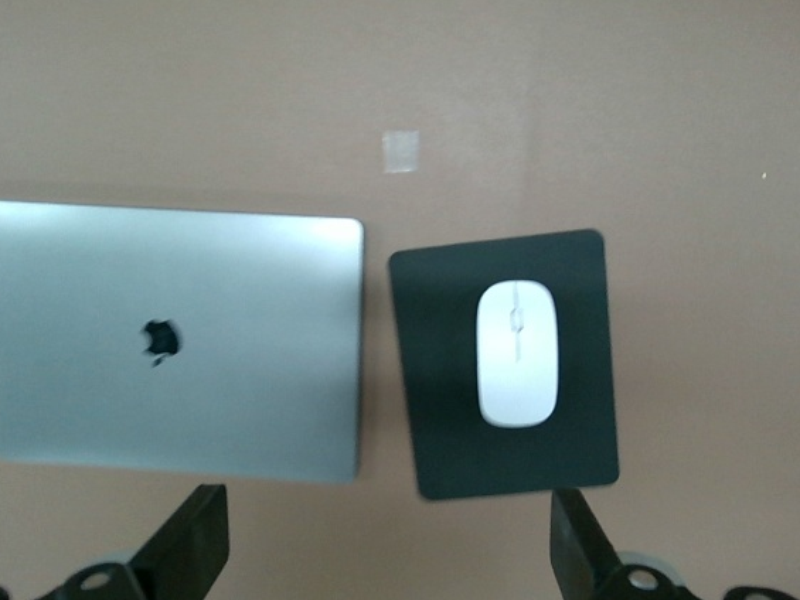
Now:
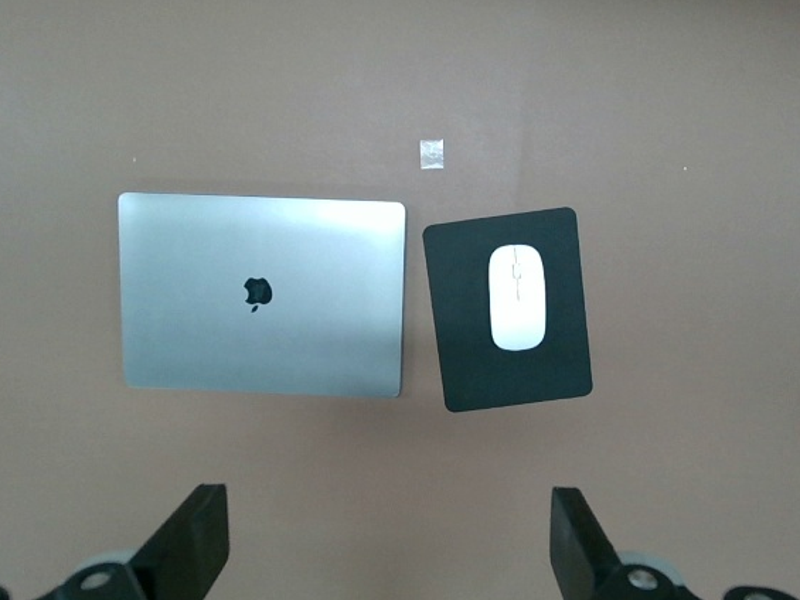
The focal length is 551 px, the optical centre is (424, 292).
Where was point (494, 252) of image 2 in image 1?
[487, 291]
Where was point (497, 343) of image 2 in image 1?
[489, 415]
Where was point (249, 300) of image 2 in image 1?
[152, 350]
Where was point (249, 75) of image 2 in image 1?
[146, 37]
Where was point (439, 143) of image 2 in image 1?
[412, 136]
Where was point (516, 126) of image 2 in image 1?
[521, 113]
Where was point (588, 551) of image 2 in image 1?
on the gripper
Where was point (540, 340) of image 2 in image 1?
[548, 412]
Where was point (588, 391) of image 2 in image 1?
[613, 479]
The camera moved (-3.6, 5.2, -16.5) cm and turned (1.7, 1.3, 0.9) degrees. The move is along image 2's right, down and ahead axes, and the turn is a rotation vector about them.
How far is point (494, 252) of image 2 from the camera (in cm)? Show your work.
Same point in image 1: (487, 291)
Lens distortion: small
With the camera's turn undone = (487, 291) rotated by (-1.7, -1.3, -0.9) degrees = (474, 306)
Shift in y = 306 − 252 = 54 px
Pixels from centre = 306 − 292 = 14 px
Depth = (focal length × move down − pixels from centre × move ahead) / shift = (551 × 5.2 − 14 × (-16.5)) / 54 = (2865.2 − (-231)) / 54 = 3096.2 / 54 = 57.3 cm
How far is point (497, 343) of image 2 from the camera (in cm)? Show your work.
Same point in image 1: (489, 415)
Lens distortion: small
With the camera's turn undone = (489, 415) rotated by (-1.7, -1.3, -0.9) degrees = (479, 431)
Shift in y = 431 − 343 = 88 px
Pixels from centre = 431 − 292 = 139 px
Depth = (focal length × move down − pixels from centre × move ahead) / shift = (551 × 5.2 − 139 × (-16.5)) / 88 = (2865.2 − (-2293.5)) / 88 = 5158.7 / 88 = 58.6 cm
